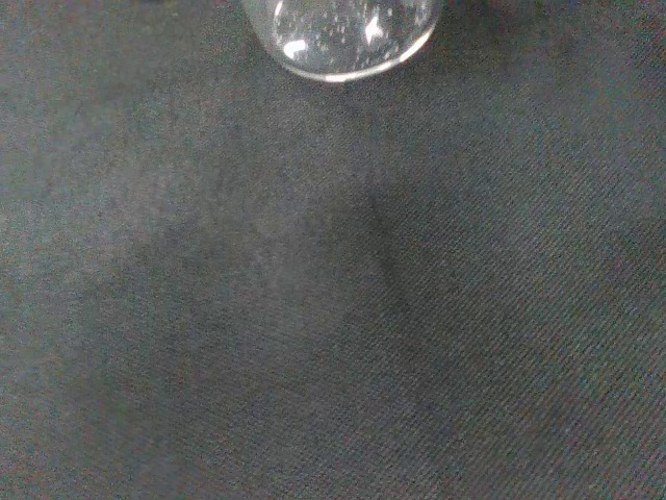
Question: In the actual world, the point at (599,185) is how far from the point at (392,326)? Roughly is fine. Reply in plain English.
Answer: The 3D distance between the point at (599,185) and the point at (392,326) comes to 0.05 meters.

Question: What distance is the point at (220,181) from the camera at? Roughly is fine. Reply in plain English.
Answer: From the viewpoint of this photo, the point at (220,181) is 0.15 meters away.

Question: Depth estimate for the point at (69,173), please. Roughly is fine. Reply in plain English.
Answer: The point at (69,173) sits 0.16 meters from the camera.

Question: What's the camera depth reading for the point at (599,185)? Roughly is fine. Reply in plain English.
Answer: In camera coordinates, the point at (599,185) has a depth of 0.13 meters.

